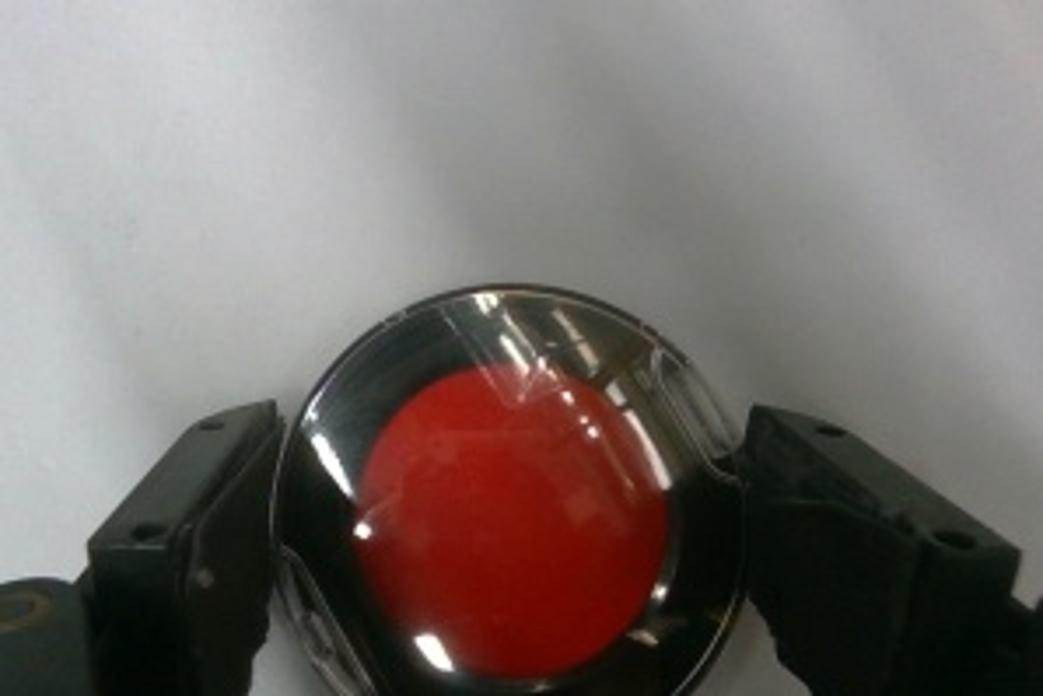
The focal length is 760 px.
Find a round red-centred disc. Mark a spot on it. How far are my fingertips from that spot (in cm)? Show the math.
Where the fingertips would meet: at (493, 463), depth ≈ 11.2 cm
Round red-centred disc: at (516, 526), depth ≈ 8.3 cm
Ahead = object depth − fingertip depth = 8.3 − 11.2 = -2.9 cm
Right of the fingertips ≈ 0.0 cm
Down from the fingertips ≈ 0.5 cm
Total distance = √(ahead² + right² + down²) = √((-2.9)² + 0.0² + 0.5²) = 2.9 cm
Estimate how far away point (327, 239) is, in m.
0.108
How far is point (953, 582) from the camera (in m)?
0.063
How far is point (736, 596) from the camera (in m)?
0.082
